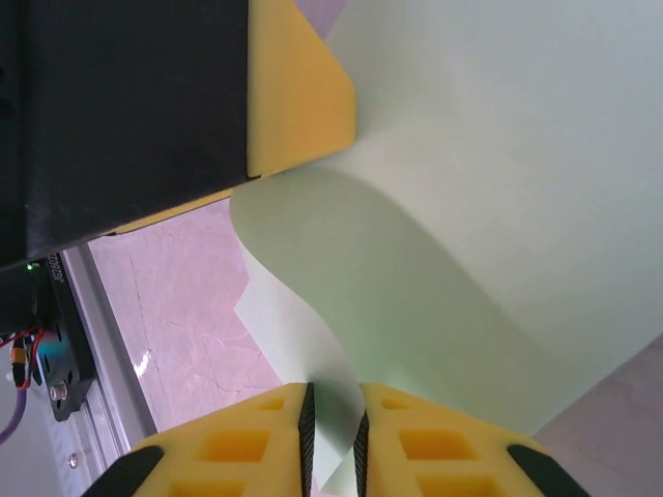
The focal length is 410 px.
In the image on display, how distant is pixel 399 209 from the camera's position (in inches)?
4.36

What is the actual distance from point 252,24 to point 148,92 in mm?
21

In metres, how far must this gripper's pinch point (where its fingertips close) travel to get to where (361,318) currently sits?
0.031

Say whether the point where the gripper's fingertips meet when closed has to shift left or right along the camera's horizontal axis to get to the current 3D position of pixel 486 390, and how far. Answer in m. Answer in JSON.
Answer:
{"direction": "right", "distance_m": 0.037}

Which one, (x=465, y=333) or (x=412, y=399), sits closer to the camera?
(x=412, y=399)

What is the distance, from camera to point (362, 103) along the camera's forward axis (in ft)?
0.394

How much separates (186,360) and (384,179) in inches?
5.16

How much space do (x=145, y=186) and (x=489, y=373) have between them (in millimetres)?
85

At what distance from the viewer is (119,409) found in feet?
0.801

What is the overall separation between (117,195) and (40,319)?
0.298 meters

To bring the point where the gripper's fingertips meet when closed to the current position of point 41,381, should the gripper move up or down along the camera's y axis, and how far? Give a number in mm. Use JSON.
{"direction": "down", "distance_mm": 77}

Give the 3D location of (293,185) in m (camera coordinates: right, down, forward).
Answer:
(-0.010, -0.020, 0.128)

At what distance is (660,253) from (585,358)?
2.5 cm

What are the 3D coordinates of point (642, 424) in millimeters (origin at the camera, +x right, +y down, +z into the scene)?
(61, 34, 78)

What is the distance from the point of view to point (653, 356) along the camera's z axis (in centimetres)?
7.7

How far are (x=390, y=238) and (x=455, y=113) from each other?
0.118 ft

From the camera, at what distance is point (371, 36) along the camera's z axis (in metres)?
0.117

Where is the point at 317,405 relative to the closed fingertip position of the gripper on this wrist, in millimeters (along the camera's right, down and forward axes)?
(-4, 2, 3)

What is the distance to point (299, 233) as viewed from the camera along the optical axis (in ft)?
0.407

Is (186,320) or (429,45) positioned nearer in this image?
(429,45)

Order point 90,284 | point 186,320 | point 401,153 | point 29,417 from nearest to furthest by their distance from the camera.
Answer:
point 401,153
point 186,320
point 90,284
point 29,417

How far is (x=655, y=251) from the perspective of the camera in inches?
3.01

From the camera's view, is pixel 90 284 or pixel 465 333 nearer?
pixel 465 333

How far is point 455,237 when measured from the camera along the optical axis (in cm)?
10.1

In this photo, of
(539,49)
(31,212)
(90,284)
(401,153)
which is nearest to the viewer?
(31,212)

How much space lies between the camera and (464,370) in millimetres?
100

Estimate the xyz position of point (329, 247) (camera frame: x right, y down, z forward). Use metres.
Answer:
(0.001, -0.001, 0.122)
